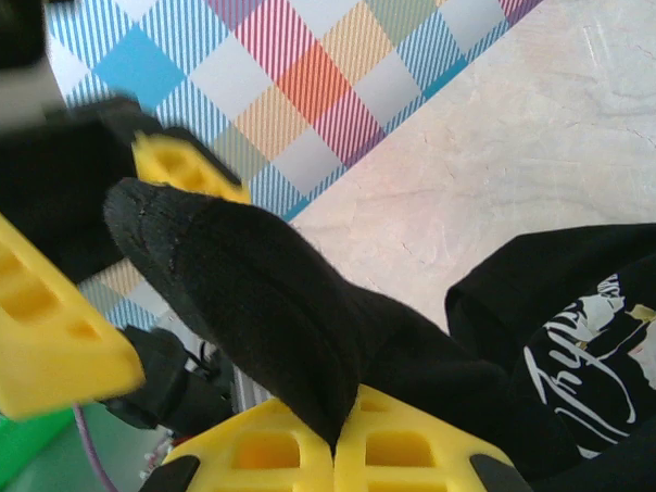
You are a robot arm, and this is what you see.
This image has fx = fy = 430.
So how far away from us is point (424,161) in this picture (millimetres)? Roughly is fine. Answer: Approximately 550 millimetres.
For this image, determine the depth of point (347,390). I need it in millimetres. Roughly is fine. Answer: Approximately 67 millimetres.
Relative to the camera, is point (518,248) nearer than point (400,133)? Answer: Yes.
